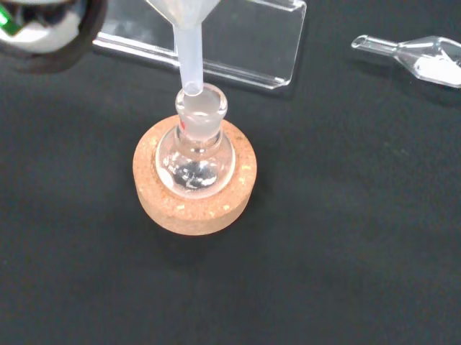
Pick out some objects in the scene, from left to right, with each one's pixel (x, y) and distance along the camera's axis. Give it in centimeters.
1. round-bottom glass flask: [195, 159]; 25.3 cm
2. clear plastic tray: [255, 42]; 36.8 cm
3. glass weighing funnel: [433, 59]; 36.6 cm

